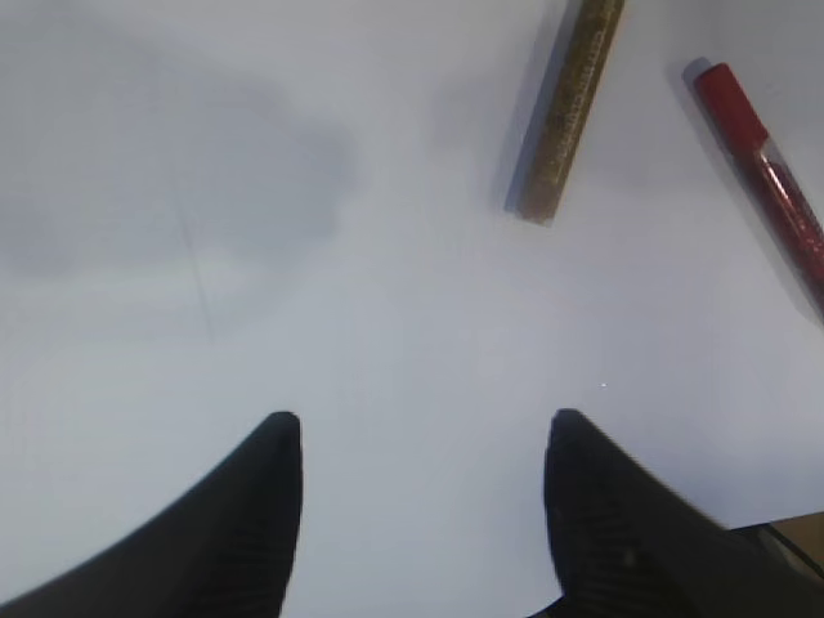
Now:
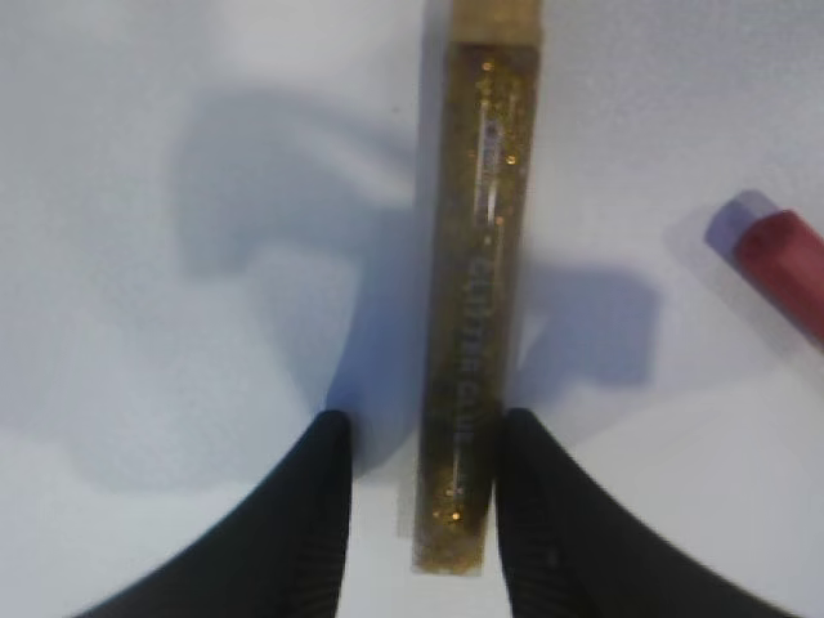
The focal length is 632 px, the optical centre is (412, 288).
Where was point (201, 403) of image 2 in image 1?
[427, 100]
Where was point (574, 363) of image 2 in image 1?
[613, 129]
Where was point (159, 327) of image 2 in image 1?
[422, 50]
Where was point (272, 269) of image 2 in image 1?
[487, 35]
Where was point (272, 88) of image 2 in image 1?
out of view
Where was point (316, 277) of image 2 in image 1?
[506, 45]
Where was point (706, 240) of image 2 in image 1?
[682, 77]
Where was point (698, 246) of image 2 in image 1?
[678, 80]
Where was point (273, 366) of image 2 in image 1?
[470, 89]
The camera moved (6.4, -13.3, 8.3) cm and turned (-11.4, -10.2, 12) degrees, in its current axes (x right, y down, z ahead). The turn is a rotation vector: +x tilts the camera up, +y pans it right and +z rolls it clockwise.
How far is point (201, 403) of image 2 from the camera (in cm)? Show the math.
Match in image 1: (427, 100)
Lens distortion: small
Corrected for the turn = (427, 100) rotated by (11.4, 10.2, -12) degrees = (489, -62)
Disparity in y = -62 − 403 = -465 px
Pixels from centre = -62 − 288 = -350 px
Depth = (focal length × move down − pixels from centre × move ahead) ÷ disparity = (632 × (-13.3) − (-350) × 8.3) ÷ (-465) = (-8405.6 − (-2905)) ÷ (-465) = -5500.6 ÷ (-465) = 11.8 cm
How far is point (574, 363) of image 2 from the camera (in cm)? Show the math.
Match in image 1: (613, 129)
Lens distortion: small
Corrected for the turn = (613, 129) rotated by (11.4, 10.2, -12) degrees = (710, -91)
Disparity in y = -91 − 363 = -454 px
Pixels from centre = -91 − 288 = -379 px
Depth = (focal length × move down − pixels from centre × move ahead) ÷ disparity = (632 × (-13.3) − (-379) × 8.3) ÷ (-454) = (-8405.6 − (-3145.7)) ÷ (-454) = -5259.9 ÷ (-454) = 11.6 cm
